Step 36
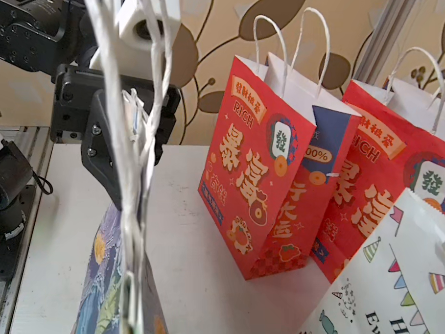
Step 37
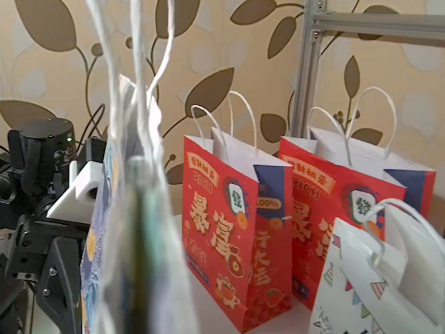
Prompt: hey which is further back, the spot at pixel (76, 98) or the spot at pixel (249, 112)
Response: The spot at pixel (249, 112)

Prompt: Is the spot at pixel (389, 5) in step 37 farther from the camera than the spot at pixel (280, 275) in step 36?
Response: Yes

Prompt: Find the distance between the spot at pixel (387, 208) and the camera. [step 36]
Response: Approx. 0.500 m

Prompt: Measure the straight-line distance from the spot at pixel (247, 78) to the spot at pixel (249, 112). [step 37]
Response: Approx. 0.080 m

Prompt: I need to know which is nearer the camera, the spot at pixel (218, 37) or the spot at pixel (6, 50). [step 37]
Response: The spot at pixel (6, 50)

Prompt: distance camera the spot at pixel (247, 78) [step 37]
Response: Approx. 0.875 m

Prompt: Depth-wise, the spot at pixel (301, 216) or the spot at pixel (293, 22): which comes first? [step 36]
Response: The spot at pixel (301, 216)

